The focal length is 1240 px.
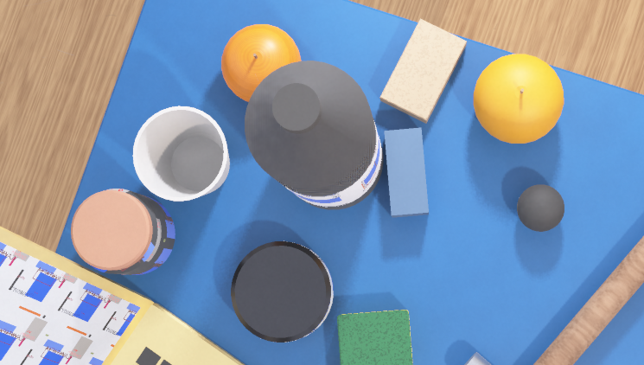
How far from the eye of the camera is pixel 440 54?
3.468ft

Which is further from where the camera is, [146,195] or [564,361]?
[146,195]

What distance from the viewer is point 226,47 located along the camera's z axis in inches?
41.15

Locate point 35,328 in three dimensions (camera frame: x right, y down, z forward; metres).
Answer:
(-0.228, 0.116, 0.990)

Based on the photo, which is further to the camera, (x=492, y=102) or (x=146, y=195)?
(x=146, y=195)

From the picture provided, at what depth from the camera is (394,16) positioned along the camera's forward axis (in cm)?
108.5

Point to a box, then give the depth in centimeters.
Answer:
(423, 71), 105.7 centimeters

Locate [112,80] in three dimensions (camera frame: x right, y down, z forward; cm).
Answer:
(-31.0, -15.2, 183.5)

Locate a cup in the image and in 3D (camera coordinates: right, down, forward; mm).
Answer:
(181,154), at (-124, -25, 1085)

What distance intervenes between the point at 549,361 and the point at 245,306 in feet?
0.845

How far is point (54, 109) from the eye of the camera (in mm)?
1839

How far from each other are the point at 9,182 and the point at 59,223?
0.098 m

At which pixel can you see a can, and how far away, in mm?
(282, 291), 1036 mm

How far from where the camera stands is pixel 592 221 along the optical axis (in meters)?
1.055

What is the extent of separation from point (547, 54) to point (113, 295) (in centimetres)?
94.6

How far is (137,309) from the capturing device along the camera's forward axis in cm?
105.8

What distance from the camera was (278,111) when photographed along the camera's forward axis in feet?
2.525

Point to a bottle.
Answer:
(315,134)

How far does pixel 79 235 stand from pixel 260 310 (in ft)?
0.534

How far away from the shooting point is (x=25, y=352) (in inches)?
39.12
